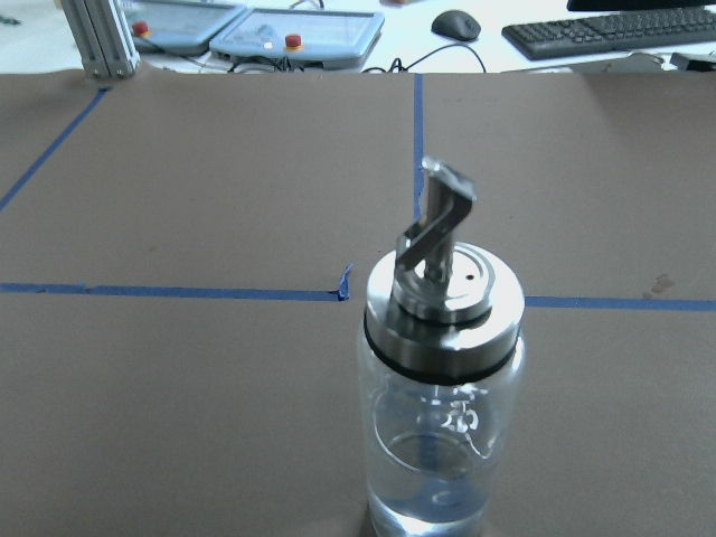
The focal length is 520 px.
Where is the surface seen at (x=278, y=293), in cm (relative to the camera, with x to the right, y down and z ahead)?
(-6.2, 2.1, 39.6)

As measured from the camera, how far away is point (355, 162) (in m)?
0.525

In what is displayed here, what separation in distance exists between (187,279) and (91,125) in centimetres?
30.6

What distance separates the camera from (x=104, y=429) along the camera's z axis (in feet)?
1.037

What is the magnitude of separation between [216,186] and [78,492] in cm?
29.6

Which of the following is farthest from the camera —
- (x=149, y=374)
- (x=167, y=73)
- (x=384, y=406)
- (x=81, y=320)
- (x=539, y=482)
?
(x=167, y=73)

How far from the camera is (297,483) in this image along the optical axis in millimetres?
289

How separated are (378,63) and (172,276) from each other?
2.193 feet

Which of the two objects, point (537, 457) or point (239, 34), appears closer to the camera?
point (537, 457)

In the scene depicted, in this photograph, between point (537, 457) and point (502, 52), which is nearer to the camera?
point (537, 457)

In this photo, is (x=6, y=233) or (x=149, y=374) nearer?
(x=149, y=374)

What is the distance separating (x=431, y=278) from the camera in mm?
158

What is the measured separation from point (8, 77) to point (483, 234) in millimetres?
677

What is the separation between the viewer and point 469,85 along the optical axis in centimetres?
64.5

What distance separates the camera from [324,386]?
334mm

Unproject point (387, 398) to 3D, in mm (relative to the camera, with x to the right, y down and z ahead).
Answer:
(10, 45, 175)

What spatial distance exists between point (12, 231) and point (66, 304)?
0.407 ft

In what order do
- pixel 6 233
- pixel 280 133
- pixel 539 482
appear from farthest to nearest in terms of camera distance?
1. pixel 280 133
2. pixel 6 233
3. pixel 539 482

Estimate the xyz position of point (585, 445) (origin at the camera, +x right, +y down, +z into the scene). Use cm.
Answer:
(13.2, 10.4, 30.1)

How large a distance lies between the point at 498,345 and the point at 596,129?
1.621ft

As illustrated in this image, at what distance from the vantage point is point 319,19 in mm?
1037

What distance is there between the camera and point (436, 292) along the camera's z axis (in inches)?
6.12

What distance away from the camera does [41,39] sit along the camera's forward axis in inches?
42.82
